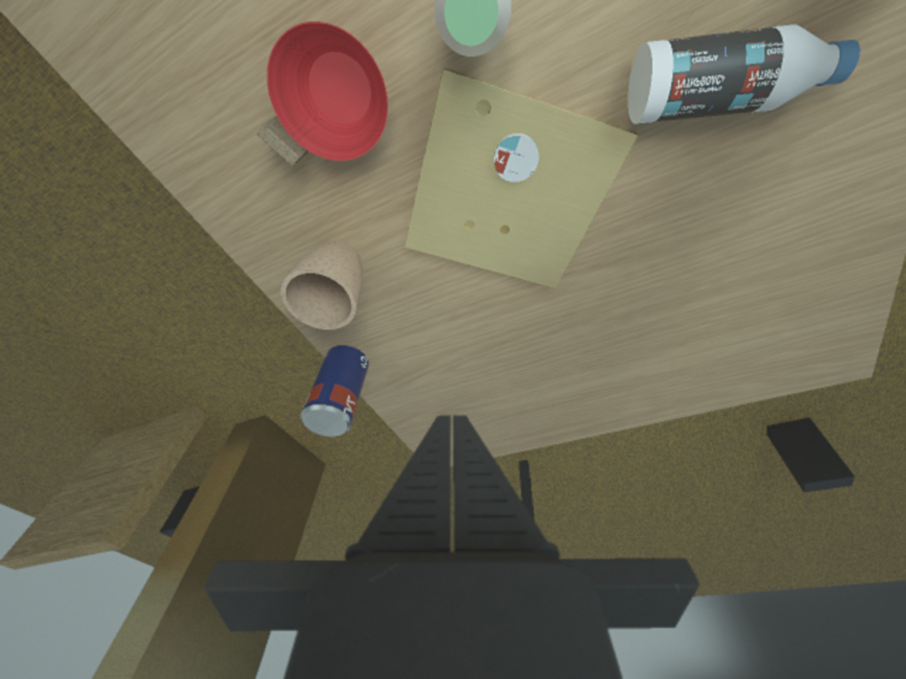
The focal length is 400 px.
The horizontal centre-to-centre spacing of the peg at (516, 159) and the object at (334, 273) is 10in.
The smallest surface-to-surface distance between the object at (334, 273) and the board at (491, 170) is 2in.
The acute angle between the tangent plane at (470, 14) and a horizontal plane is 0 deg.
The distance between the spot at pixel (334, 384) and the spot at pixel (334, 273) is 7in.
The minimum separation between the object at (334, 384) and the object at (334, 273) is 4in.
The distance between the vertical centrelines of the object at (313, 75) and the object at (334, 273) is 7in.
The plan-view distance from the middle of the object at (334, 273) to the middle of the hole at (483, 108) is 10in.
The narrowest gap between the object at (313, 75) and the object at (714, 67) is 8in.
